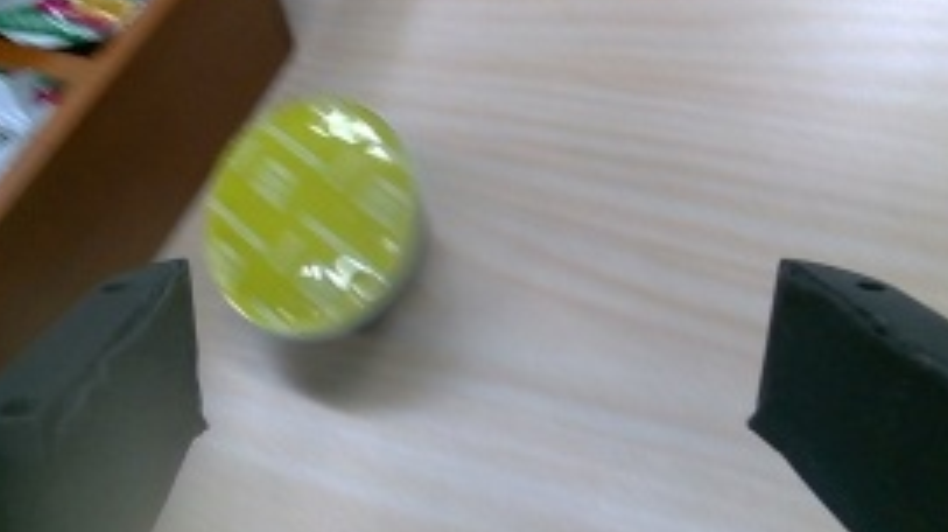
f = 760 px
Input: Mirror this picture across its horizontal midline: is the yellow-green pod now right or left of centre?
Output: left
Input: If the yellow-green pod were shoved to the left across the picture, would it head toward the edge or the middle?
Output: the edge
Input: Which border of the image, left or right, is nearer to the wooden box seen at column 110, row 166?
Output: left
